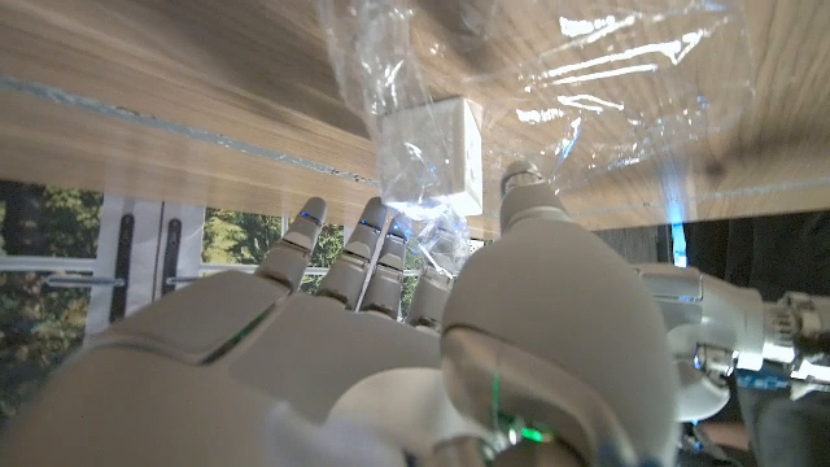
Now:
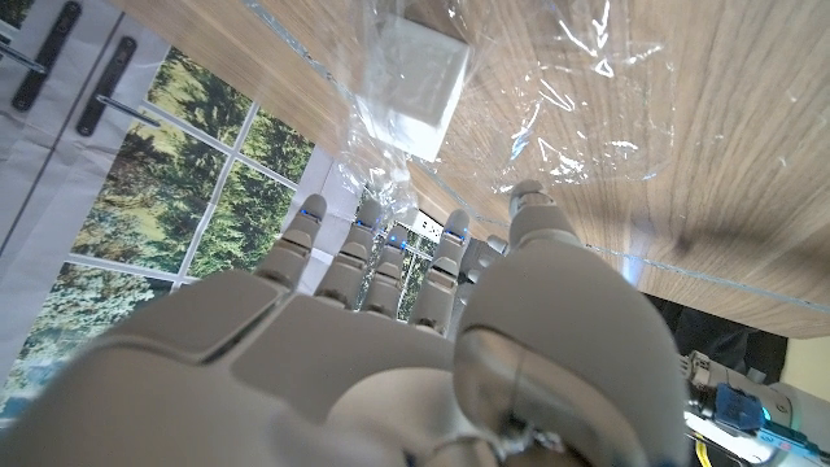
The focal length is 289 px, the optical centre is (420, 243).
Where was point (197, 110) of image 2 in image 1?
[243, 249]
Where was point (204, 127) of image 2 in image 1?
[252, 261]
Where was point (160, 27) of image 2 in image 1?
[192, 198]
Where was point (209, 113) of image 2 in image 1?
[252, 246]
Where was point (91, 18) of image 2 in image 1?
[142, 220]
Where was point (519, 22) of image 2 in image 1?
[554, 68]
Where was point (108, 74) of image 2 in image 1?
[168, 258]
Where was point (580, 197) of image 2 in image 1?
[636, 169]
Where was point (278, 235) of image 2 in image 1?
hidden
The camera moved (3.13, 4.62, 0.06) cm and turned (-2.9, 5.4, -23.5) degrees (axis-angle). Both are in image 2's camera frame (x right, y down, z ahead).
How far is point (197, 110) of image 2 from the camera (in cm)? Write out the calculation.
In image 1: (243, 249)
Lens distortion: small, but non-square pixels can throw off triangulation
Estimated depth ≈ 41.8 cm
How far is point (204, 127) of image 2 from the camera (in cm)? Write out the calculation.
In image 1: (252, 261)
Lens distortion: small, but non-square pixels can throw off triangulation
Estimated depth ≈ 42.7 cm
